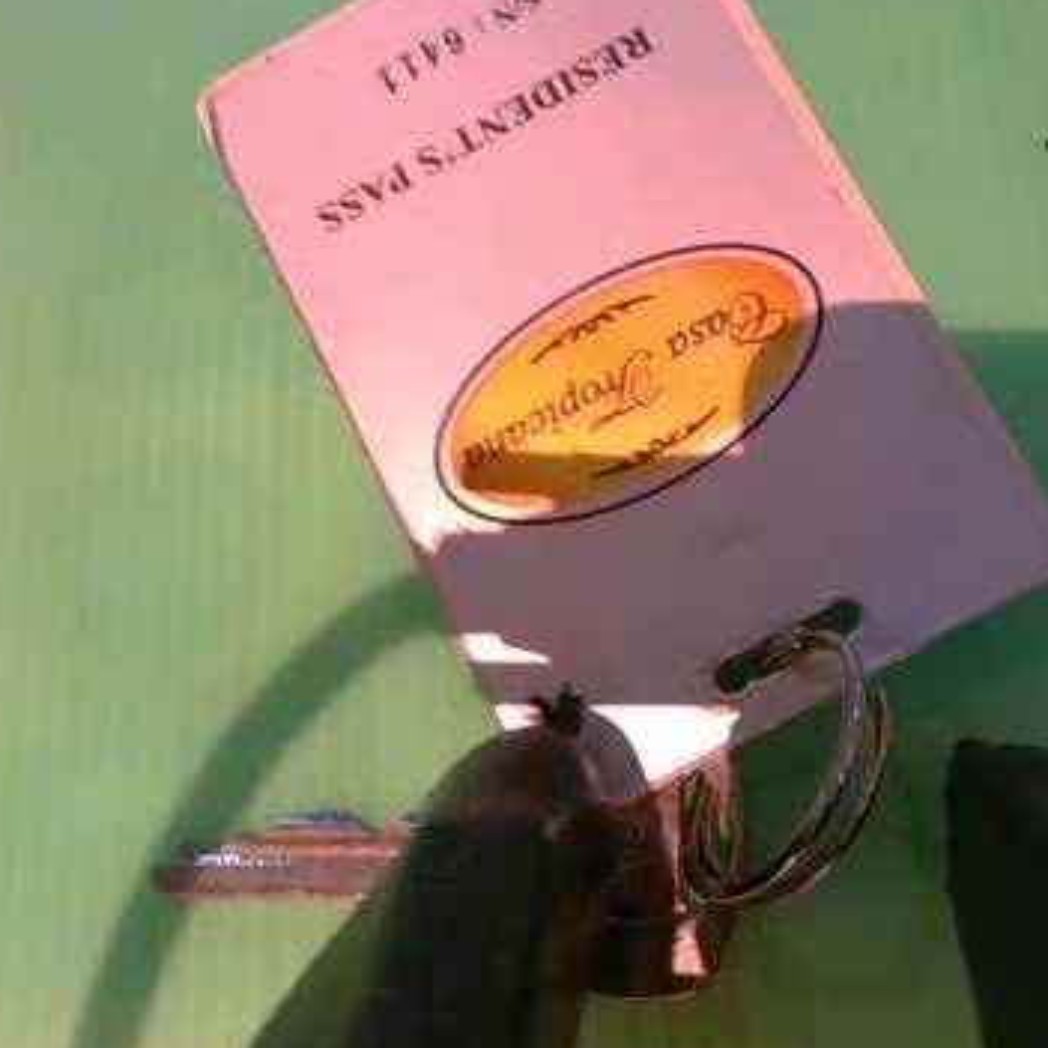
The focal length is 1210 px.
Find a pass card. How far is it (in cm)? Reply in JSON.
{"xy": [628, 353], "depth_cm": 11.1}
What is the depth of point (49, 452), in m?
0.12
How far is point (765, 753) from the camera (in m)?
0.11
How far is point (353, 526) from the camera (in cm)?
11.9
